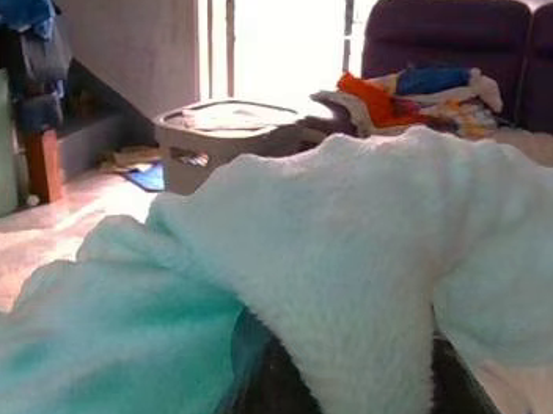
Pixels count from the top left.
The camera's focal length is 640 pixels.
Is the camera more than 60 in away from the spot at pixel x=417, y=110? yes
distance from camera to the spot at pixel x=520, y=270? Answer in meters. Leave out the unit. 0.127
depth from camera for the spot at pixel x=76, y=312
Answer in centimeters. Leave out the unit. 11.2
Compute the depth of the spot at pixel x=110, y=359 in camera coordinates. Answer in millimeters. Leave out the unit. 94
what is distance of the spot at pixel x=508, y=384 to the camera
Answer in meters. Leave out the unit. 0.131
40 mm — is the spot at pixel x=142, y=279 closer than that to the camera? no
